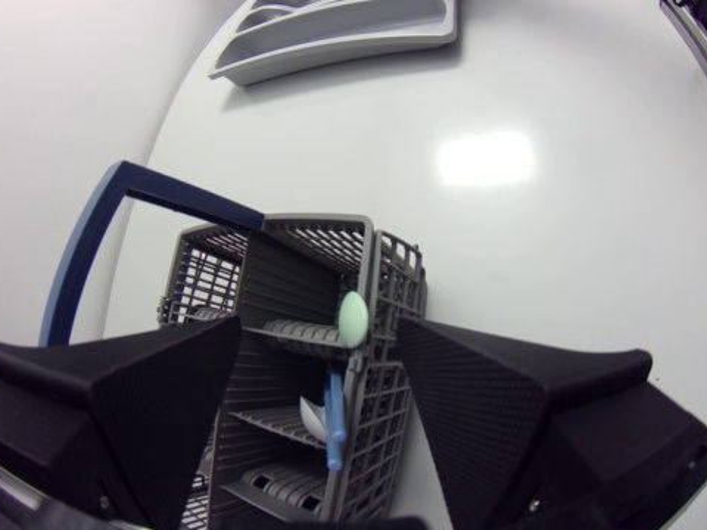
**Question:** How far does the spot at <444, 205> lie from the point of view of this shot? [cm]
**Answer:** 26.1 cm.

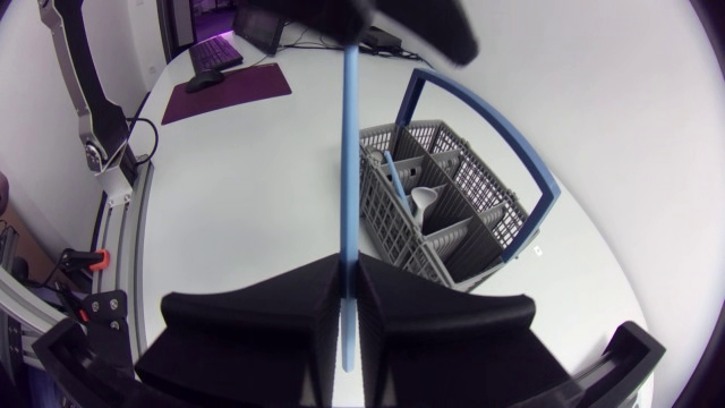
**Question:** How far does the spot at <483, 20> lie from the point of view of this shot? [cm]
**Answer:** 58.1 cm.

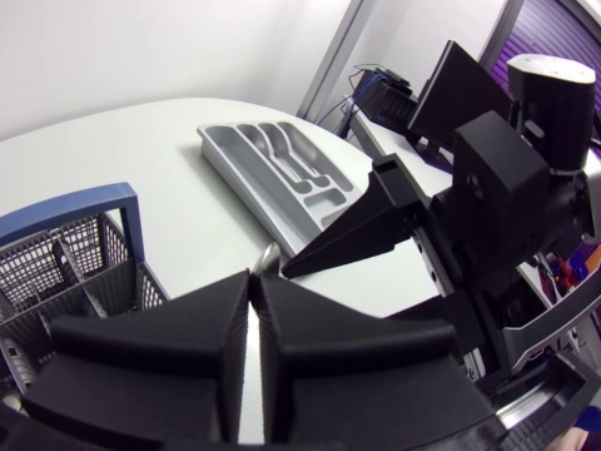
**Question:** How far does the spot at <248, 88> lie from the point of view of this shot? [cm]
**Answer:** 93.3 cm.

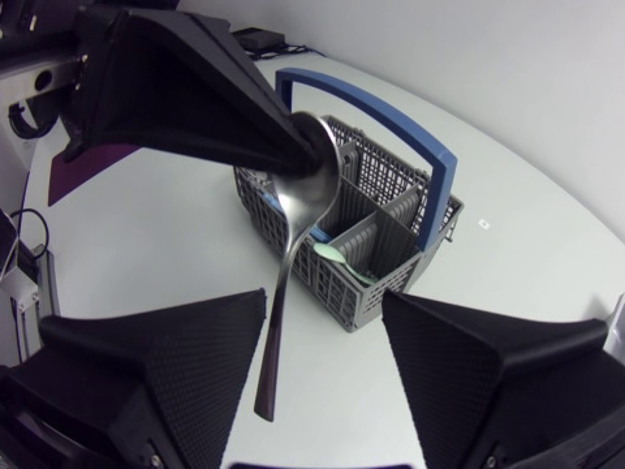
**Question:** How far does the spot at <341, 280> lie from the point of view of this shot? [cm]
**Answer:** 23.5 cm.

